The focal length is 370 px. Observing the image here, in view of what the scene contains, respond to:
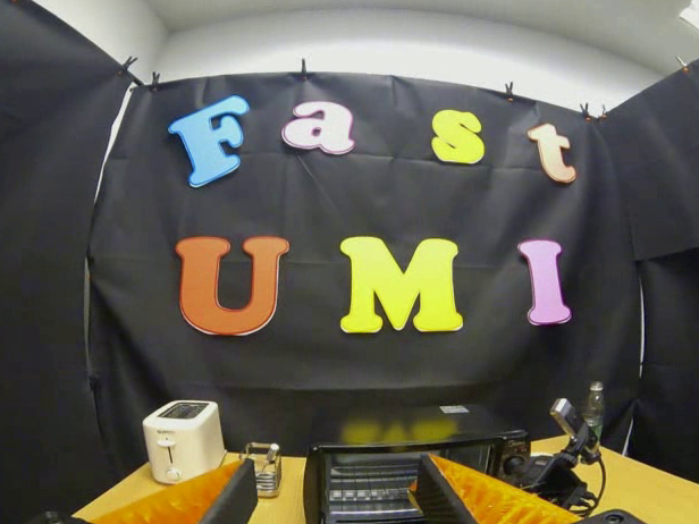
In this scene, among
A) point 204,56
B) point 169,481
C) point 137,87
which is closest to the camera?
point 169,481

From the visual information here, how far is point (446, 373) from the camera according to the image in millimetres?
883

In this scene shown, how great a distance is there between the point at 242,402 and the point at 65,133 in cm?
100.6

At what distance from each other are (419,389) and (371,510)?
47.5 cm

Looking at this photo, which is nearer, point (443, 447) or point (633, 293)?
point (443, 447)

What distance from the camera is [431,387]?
34.32 inches

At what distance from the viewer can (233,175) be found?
3.157 feet

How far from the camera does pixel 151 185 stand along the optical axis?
927mm

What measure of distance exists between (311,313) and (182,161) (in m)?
0.636

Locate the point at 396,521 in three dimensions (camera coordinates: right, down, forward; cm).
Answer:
(7.1, 41.9, 39.1)

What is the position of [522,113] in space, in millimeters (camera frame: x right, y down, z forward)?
(634, -646, 1136)

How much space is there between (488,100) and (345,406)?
1245 mm

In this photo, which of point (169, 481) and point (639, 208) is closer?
point (169, 481)

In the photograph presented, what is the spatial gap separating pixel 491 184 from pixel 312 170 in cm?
54.2

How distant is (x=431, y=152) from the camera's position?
1043 millimetres

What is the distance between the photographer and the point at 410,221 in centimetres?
97.7

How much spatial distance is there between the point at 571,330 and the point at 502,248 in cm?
36.5

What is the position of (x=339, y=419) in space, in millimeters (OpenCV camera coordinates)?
(-16, 295, 549)

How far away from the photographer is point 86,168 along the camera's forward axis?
82.4cm

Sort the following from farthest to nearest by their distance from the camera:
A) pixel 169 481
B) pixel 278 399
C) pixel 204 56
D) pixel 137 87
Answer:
pixel 204 56, pixel 137 87, pixel 278 399, pixel 169 481

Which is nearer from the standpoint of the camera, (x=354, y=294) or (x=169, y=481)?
(x=169, y=481)

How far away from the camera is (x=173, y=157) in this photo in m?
0.957

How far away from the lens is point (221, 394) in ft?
2.691
